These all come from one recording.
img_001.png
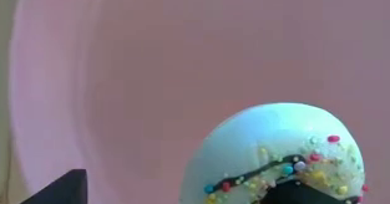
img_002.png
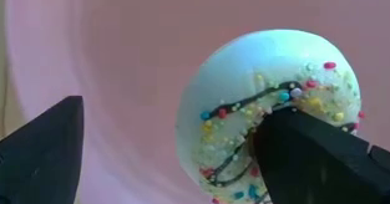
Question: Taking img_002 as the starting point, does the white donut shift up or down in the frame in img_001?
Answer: down

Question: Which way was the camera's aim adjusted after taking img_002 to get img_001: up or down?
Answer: up

